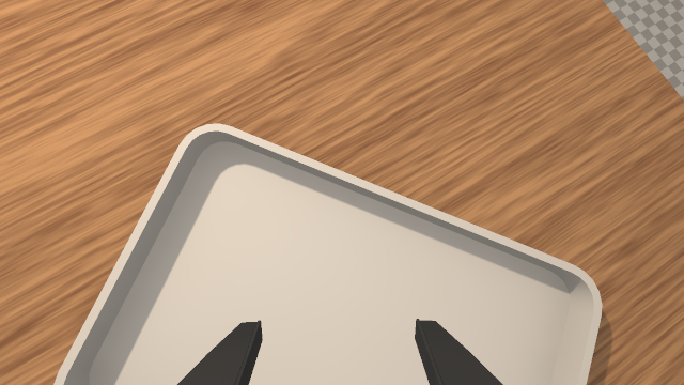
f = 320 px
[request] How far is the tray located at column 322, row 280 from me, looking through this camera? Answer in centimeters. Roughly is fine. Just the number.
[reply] 13
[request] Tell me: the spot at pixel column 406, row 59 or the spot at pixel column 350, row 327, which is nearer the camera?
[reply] spot at pixel column 350, row 327
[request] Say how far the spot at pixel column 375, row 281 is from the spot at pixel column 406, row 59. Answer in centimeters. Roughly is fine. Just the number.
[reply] 11
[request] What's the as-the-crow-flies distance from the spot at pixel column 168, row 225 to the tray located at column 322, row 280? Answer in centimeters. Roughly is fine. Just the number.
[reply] 7
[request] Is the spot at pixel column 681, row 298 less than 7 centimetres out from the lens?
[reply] no
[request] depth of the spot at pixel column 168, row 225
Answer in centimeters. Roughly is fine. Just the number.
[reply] 13
